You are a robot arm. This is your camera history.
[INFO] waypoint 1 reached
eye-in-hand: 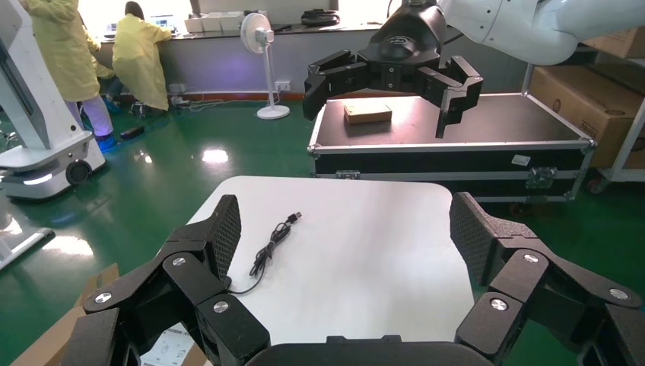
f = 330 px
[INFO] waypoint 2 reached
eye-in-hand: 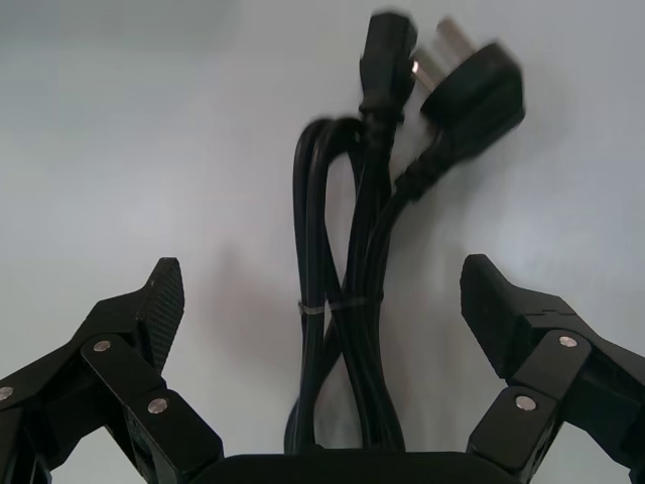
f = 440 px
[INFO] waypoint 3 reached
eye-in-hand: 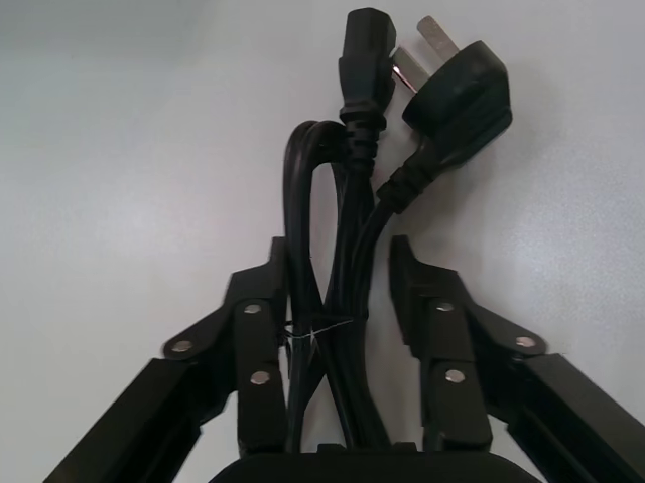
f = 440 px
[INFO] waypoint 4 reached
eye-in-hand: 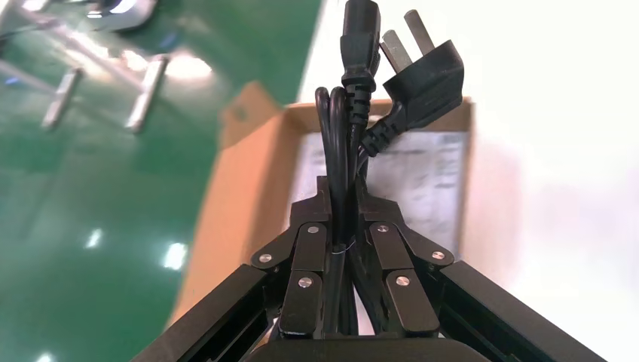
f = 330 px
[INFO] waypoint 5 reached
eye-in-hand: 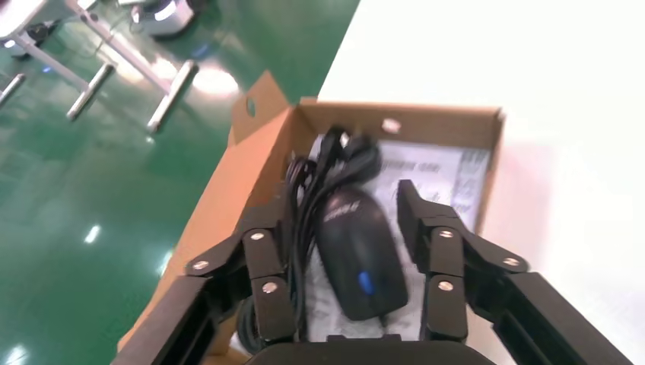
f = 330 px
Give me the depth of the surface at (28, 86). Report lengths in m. 2.51 m
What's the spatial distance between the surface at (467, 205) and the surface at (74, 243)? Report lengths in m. 1.89 m
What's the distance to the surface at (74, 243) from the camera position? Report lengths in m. 1.58 m
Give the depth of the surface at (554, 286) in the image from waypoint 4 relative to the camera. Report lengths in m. 0.24 m
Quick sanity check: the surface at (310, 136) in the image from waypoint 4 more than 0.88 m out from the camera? nope
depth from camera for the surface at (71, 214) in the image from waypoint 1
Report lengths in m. 2.08 m
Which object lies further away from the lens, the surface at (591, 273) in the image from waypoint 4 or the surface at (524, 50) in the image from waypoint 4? the surface at (524, 50) in the image from waypoint 4
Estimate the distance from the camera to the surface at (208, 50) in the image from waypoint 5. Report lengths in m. 1.96 m
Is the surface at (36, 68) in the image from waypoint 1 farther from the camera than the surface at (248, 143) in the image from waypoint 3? yep
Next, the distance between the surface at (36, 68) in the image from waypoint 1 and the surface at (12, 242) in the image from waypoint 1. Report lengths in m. 1.11 m
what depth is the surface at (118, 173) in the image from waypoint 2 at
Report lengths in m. 0.24 m
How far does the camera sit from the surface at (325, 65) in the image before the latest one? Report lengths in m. 0.41 m
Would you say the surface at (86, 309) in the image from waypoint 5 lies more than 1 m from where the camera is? yep
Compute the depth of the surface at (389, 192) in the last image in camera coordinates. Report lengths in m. 0.29 m
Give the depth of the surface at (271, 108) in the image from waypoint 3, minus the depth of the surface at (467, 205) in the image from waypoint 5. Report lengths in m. -0.05 m
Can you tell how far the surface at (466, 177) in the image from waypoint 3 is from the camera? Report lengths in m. 0.18 m
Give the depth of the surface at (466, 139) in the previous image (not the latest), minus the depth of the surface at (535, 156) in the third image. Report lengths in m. 0.12 m
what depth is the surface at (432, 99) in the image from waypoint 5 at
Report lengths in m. 0.32 m
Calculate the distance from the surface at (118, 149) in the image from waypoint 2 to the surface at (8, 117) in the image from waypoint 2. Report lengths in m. 0.08 m
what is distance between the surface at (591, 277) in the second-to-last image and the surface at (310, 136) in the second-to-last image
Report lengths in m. 0.28 m
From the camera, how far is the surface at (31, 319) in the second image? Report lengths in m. 0.25 m
